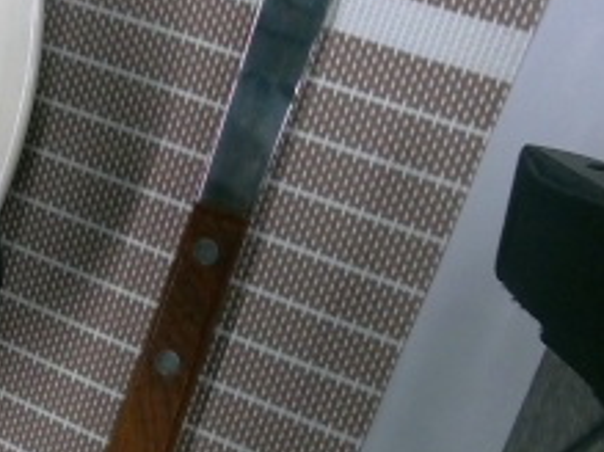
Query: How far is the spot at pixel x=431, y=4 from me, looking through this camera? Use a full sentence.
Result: Relative to the camera, the spot at pixel x=431, y=4 sits at a depth of 13.7cm.
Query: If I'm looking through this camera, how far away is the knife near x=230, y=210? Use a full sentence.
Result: The z-distance from the camera to the knife near x=230, y=210 is 14.2cm.
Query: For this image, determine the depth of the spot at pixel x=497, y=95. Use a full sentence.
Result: Along the camera's viewing axis, the spot at pixel x=497, y=95 is 13.9cm out.
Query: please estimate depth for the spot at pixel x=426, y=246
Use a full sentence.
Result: The camera sees the spot at pixel x=426, y=246 at a depth of 14.3cm.
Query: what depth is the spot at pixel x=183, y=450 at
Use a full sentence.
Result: The spot at pixel x=183, y=450 lies at roughly 15.0cm from the camera.
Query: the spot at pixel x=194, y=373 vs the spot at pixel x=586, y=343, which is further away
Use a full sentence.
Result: Between the spot at pixel x=194, y=373 and the spot at pixel x=586, y=343, the object deeper in the scene is the spot at pixel x=194, y=373.
